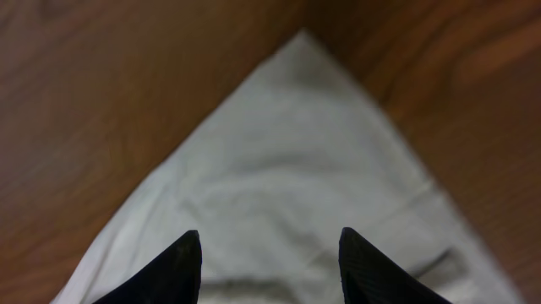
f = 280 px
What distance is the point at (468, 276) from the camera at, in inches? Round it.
Roughly 7 in.
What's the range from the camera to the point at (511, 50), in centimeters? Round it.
Roughly 17 cm.
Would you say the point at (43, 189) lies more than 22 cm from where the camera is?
Yes.
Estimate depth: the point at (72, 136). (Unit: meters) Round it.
Roughly 0.27 m.
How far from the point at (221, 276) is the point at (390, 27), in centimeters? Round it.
Roughly 23 cm.
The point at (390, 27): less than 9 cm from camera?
No.
